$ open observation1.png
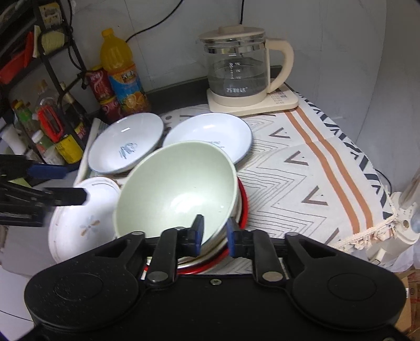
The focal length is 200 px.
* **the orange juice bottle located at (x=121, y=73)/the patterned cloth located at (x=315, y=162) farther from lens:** The orange juice bottle.
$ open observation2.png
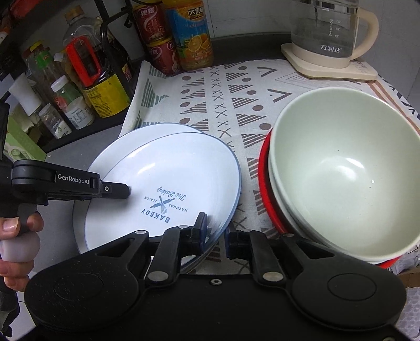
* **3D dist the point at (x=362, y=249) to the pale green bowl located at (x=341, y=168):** 9.3 centimetres.
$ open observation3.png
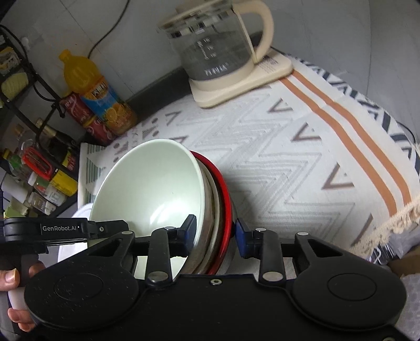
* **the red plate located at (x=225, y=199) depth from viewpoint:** 14.1 centimetres.
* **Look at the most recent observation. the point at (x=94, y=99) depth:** 37.4 centimetres.
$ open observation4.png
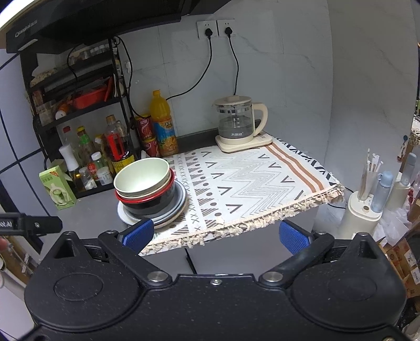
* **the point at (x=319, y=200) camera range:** 53.0 centimetres.
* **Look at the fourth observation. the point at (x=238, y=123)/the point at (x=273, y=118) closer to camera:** The point at (x=238, y=123).
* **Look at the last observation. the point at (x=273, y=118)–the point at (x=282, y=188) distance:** 56.3 centimetres.
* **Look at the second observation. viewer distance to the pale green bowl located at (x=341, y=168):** 18.2 centimetres.
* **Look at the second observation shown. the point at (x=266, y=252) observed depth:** 7.4 centimetres.
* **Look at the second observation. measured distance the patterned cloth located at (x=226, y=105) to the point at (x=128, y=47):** 30.8 centimetres.
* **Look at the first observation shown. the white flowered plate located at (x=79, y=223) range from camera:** 31.8 centimetres.
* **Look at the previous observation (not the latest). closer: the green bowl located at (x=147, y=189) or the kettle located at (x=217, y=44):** The green bowl.
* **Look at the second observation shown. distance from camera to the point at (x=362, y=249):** 12.2 centimetres.
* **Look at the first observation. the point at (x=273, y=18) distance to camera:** 42.9 centimetres.
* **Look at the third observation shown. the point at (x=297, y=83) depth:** 33.6 centimetres.
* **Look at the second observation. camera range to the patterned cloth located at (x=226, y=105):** 32.1 centimetres.
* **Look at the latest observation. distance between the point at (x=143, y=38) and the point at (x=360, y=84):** 112.0 centimetres.
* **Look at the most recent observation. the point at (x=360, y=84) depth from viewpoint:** 78.9 centimetres.
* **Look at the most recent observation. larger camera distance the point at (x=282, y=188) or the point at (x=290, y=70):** The point at (x=290, y=70).
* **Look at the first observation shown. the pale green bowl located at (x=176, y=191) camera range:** 24.7 centimetres.
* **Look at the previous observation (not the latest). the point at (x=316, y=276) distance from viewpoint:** 5.2 centimetres.
